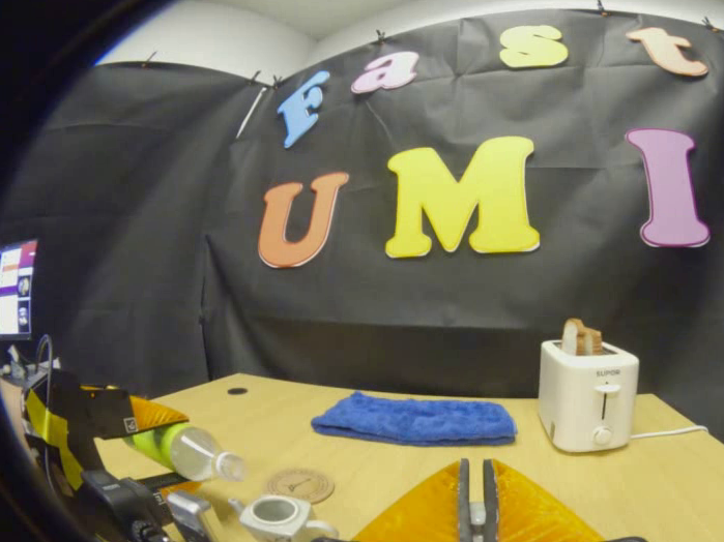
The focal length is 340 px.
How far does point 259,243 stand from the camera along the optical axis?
1.068 metres

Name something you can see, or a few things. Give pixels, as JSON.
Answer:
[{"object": "teapot", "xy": [280, 520]}]

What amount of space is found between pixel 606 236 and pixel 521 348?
311mm

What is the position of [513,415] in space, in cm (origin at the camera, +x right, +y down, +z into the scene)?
(26.6, 30.5, 51.4)

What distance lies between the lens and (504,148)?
2.205 ft

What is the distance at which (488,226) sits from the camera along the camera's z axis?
26.14 inches

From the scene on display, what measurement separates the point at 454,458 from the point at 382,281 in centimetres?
48.3

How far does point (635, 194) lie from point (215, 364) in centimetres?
133.9

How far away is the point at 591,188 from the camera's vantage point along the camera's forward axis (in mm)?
539

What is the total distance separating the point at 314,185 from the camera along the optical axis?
3.270ft

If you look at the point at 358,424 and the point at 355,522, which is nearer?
the point at 355,522

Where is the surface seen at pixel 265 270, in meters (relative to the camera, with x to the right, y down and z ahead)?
(-0.306, -0.010, 1.018)

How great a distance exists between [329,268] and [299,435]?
19.23 inches

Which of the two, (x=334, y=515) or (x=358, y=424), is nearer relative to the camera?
(x=334, y=515)

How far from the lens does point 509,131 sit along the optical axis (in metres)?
0.679

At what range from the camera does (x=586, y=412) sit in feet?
1.057

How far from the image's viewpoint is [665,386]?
0.418 meters

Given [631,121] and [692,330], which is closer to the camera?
[692,330]
